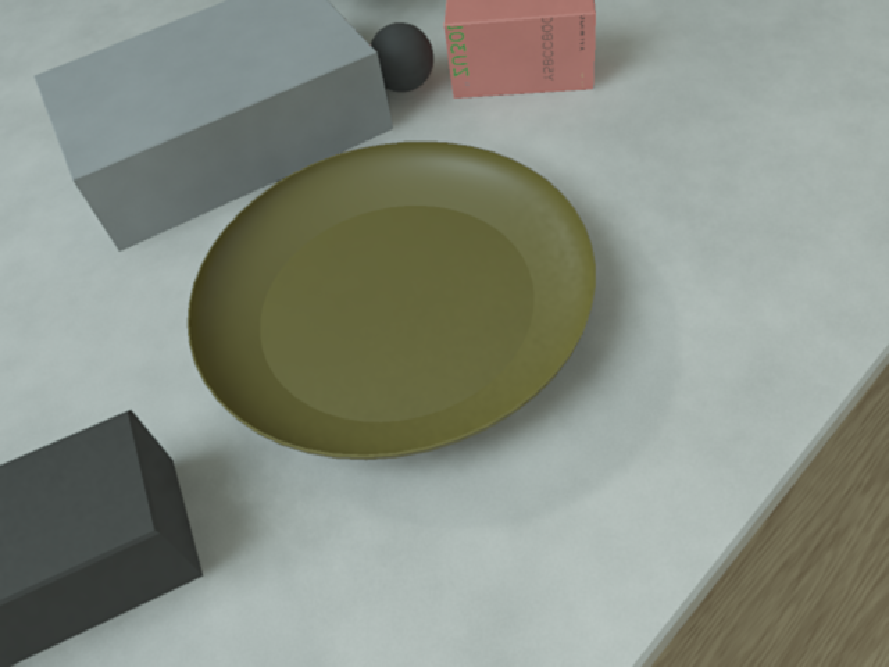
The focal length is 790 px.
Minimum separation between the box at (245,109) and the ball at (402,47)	6 mm
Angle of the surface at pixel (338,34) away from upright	90 degrees
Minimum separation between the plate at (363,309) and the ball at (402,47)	64 mm
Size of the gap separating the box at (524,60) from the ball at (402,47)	11 mm
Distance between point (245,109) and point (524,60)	160 mm
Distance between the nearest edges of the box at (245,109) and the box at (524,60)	42 mm
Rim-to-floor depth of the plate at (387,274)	20 mm
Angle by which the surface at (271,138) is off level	90 degrees
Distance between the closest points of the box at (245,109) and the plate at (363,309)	29 mm
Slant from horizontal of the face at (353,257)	0 degrees
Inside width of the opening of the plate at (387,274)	186 mm
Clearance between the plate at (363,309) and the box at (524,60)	68 mm
